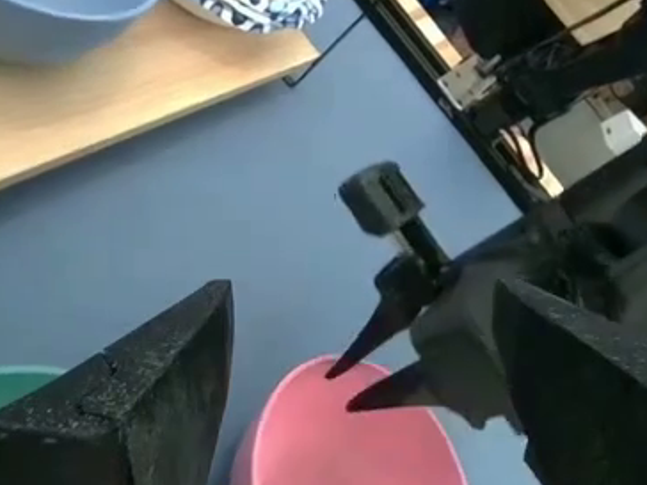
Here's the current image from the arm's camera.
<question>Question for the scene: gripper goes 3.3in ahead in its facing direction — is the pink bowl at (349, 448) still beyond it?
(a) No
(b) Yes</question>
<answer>b</answer>
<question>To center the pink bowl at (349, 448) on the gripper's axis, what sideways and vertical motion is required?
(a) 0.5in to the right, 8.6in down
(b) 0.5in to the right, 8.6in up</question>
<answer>a</answer>
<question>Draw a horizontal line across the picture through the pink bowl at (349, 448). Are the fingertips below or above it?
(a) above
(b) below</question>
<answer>a</answer>
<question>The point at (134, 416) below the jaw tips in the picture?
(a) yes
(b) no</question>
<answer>a</answer>
